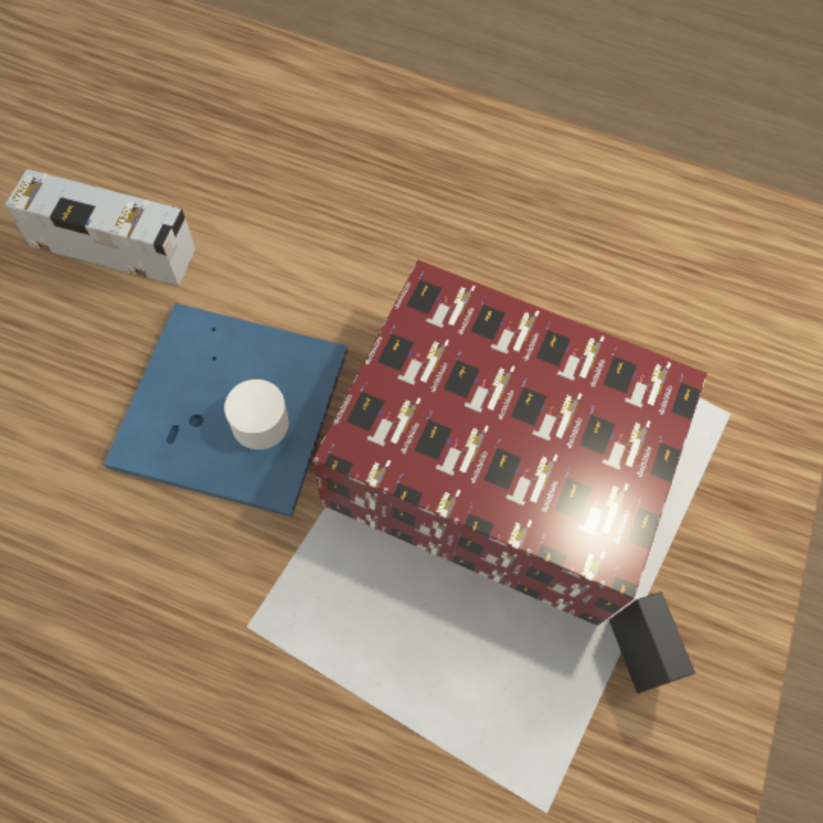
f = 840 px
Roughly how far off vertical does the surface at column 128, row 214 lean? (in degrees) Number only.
90
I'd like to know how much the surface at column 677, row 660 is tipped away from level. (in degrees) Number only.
0
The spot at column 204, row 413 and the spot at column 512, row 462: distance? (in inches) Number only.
10.9
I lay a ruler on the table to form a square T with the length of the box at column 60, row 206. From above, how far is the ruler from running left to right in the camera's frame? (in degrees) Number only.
79
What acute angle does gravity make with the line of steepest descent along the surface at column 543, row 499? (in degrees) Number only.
90
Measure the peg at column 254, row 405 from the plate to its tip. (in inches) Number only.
1.4
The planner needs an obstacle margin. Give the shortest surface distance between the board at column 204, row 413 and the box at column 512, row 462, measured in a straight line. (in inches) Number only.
0.8
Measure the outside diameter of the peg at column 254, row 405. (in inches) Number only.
1.9
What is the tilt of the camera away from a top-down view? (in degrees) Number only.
24
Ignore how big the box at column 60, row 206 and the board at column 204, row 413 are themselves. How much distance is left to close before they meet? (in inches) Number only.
0.9
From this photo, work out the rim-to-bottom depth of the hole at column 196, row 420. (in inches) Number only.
0.3
